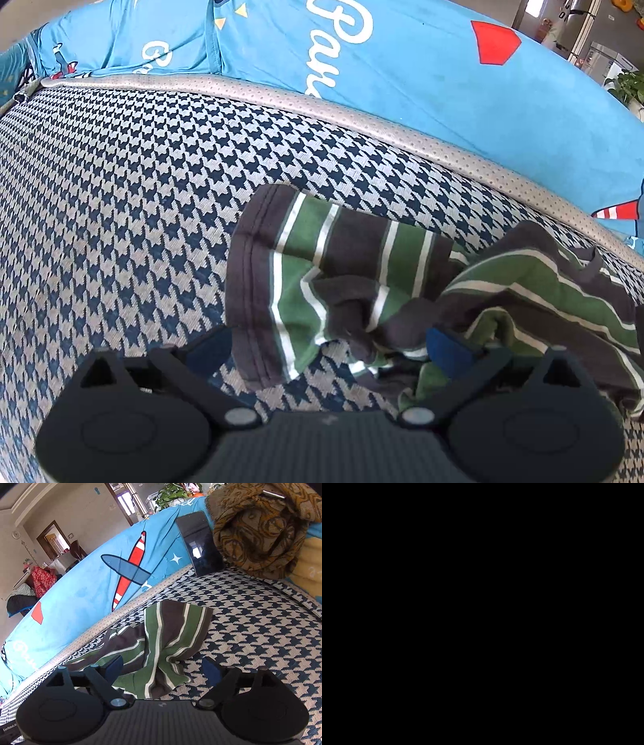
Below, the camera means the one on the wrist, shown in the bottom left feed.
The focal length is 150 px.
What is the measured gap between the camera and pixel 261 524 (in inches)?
4.51

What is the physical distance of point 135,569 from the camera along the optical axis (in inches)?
13.51

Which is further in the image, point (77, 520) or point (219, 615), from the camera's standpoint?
point (77, 520)

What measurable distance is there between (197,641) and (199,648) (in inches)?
0.46

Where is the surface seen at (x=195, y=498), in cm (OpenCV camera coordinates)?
(8.9, -33.3, 29.3)

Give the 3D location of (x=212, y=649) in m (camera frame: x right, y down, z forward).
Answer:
(0.068, 0.036, 0.194)

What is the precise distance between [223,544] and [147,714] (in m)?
0.208

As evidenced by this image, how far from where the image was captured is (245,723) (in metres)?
0.039

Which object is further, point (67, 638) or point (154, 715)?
point (67, 638)

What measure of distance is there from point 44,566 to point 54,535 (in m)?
1.960

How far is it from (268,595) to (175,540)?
0.816ft

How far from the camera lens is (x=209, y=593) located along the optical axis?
27.1 cm

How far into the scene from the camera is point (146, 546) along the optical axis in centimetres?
32.6

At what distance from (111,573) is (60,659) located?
0.945 ft

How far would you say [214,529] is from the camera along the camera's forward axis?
0.545 ft

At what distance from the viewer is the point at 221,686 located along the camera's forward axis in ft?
0.222

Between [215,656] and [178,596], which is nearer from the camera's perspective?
[215,656]

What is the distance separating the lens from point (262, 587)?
0.223 metres

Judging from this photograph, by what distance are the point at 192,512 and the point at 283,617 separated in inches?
11.95

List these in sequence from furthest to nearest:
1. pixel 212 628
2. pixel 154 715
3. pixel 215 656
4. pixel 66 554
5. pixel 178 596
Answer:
pixel 66 554, pixel 178 596, pixel 212 628, pixel 215 656, pixel 154 715

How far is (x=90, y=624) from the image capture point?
372mm

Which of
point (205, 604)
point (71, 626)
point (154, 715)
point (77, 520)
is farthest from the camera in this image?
point (77, 520)

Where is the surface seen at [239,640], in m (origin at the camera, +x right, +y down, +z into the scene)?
(0.103, 0.024, 0.182)
